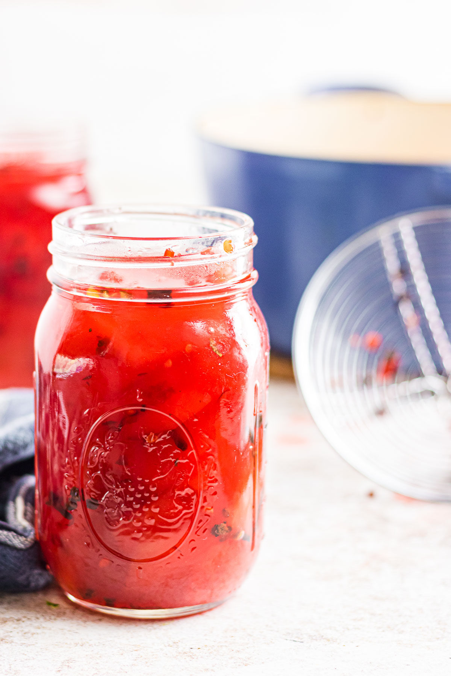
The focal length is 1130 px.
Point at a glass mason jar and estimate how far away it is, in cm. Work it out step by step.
Position in the image: (150, 409)
Endpoints: (147, 616), (153, 210)
Size in pixels = √((153 - 147)² + (616 - 210)²) = 406 px
Physical size ≈ 13.6 cm
Distance from the camera = focal length · physical size / size in pixels = 1130 · 13.6 / 406 = 37.9 cm
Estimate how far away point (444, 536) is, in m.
0.456
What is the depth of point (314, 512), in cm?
47.5
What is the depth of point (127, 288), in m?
0.371
